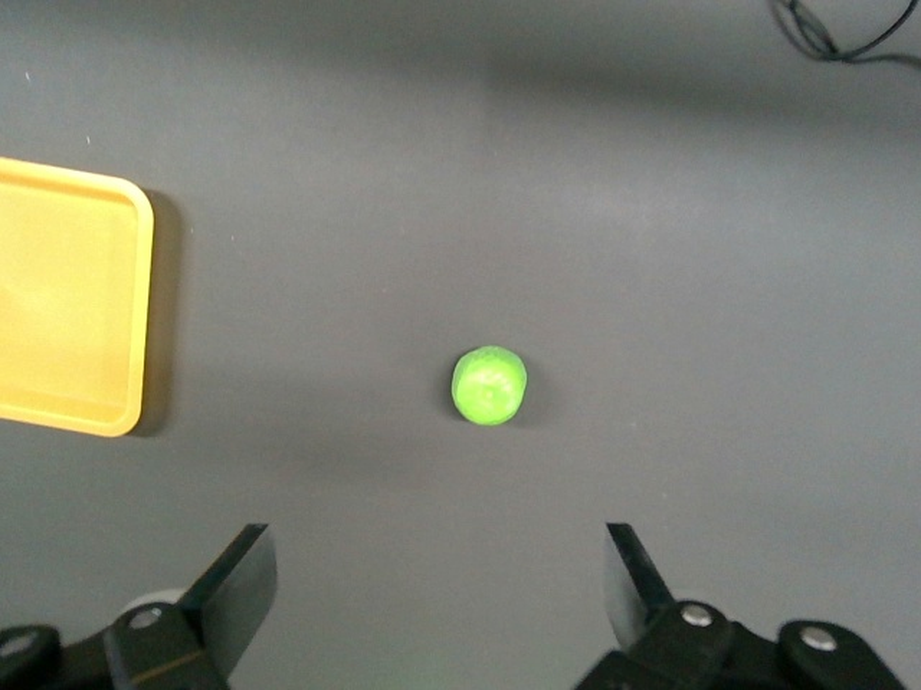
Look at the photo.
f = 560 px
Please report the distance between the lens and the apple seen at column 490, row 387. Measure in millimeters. 506 millimeters
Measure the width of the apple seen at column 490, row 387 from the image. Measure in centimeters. 6.8 centimeters
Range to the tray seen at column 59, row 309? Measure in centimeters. 58.5 centimeters
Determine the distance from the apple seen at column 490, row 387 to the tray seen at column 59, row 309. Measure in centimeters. 46.6 centimeters
